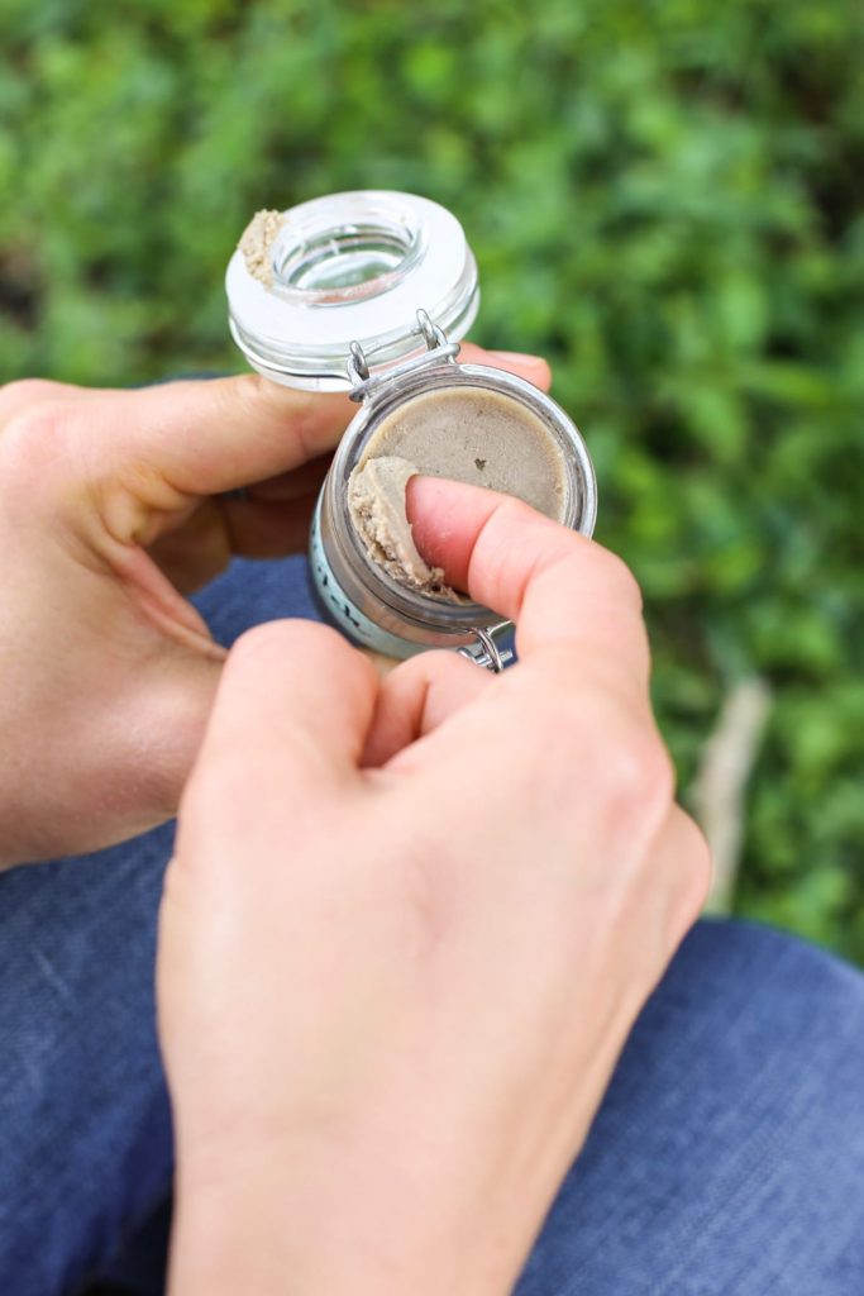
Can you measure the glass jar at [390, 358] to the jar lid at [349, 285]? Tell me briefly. Roughly 2.8 centimetres in a straight line.
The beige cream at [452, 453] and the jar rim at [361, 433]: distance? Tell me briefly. Looks like 1.8 centimetres.
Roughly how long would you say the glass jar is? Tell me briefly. close to 9.6 centimetres
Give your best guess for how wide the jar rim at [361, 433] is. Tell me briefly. That'd be about 5.1 centimetres.
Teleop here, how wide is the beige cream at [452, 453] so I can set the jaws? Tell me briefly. I'd estimate 4.1 centimetres.
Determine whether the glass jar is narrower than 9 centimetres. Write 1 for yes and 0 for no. 1
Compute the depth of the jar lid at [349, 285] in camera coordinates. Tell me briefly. Maybe 37.3 centimetres.
